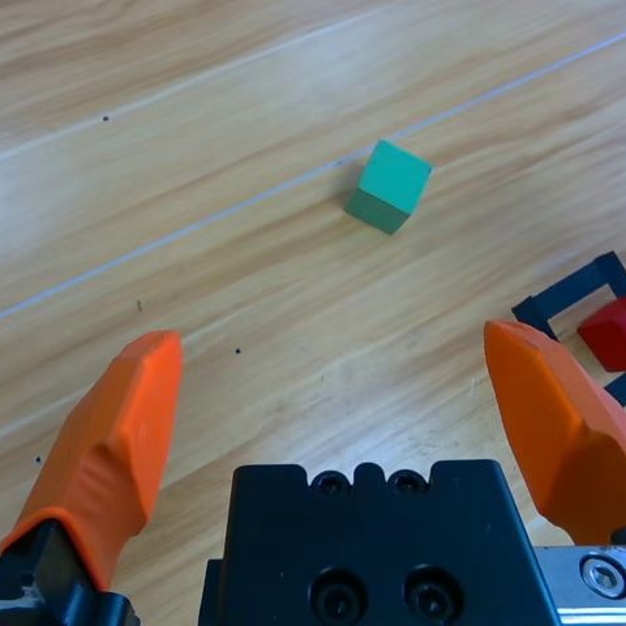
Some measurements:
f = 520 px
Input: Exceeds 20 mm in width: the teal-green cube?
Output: Yes.
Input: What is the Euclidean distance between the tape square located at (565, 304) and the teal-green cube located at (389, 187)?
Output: About 165 mm.
